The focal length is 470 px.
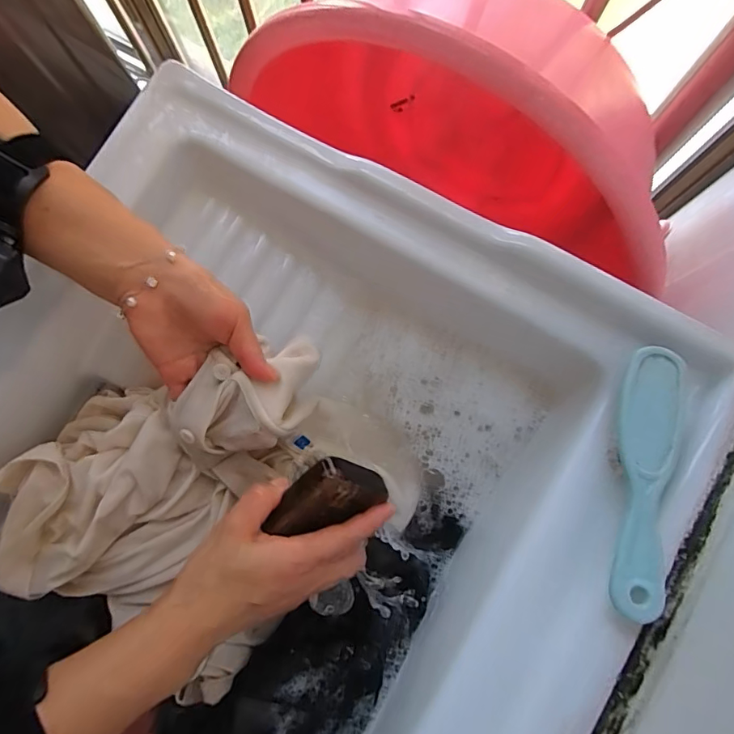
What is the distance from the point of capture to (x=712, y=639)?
0.518m

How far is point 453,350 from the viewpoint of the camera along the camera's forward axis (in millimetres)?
419

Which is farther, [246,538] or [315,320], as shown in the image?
[315,320]

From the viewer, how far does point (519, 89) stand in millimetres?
340

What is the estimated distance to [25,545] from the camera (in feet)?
1.091

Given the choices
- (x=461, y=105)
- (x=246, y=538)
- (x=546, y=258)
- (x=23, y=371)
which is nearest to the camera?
(x=246, y=538)

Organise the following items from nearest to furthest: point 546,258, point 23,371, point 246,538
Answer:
1. point 246,538
2. point 546,258
3. point 23,371

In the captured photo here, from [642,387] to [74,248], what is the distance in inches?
14.60

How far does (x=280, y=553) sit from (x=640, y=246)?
38.0 cm

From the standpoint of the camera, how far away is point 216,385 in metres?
0.345

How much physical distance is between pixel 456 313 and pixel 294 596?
0.809 feet

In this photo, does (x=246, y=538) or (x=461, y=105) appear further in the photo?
(x=461, y=105)

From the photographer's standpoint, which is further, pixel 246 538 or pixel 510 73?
pixel 510 73

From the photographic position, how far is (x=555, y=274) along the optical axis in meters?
0.338

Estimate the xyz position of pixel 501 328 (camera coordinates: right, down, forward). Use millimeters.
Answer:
(107, -31, 377)

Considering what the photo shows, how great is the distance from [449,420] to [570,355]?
114 mm

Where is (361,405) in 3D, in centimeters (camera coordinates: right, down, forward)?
(-0.5, 3.4, 41.7)

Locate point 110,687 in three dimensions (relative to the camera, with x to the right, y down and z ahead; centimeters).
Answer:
(-13.6, 17.0, 24.5)

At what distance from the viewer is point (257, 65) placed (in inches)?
17.91

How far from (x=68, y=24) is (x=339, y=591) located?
1314mm

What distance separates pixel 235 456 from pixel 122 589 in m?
0.133

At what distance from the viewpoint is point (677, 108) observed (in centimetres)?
47.7

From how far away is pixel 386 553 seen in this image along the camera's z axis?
0.417m
